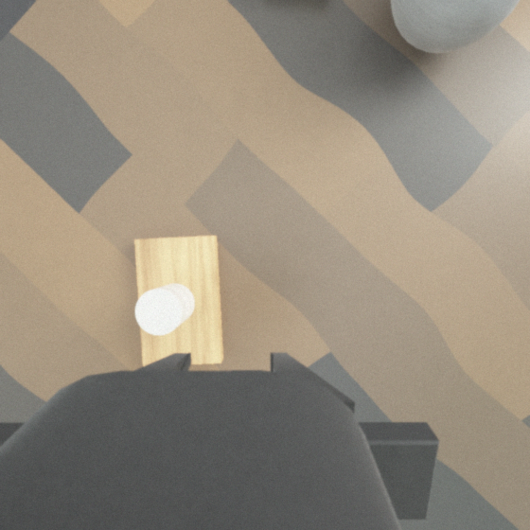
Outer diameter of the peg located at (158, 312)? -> 2.6 cm.
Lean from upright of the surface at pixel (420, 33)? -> 4°.
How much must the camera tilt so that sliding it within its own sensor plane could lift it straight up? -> 87°.
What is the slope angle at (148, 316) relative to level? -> 0°.
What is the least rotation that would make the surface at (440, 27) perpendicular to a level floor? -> 12°.
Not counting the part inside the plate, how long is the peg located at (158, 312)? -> 2.9 cm.
